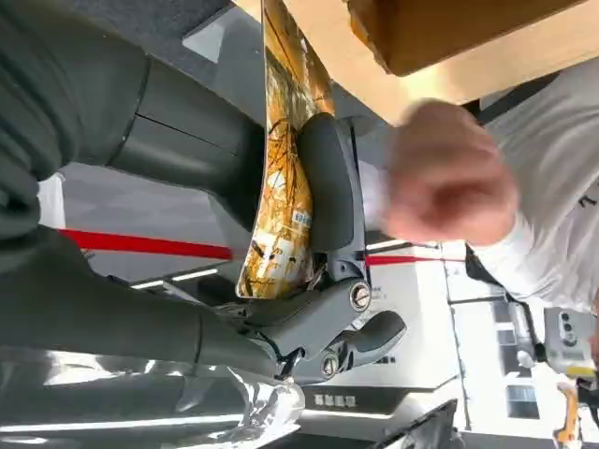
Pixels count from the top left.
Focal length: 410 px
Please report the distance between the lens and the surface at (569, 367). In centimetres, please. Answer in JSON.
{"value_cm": 160.6}
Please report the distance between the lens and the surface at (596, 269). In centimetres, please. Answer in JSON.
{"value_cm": 70.6}
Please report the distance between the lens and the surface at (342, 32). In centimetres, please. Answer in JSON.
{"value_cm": 44.3}
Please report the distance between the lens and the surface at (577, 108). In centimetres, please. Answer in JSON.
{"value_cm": 78.5}
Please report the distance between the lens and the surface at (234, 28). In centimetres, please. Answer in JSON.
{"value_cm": 156.4}
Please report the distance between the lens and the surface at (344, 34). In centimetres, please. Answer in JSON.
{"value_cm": 44.8}
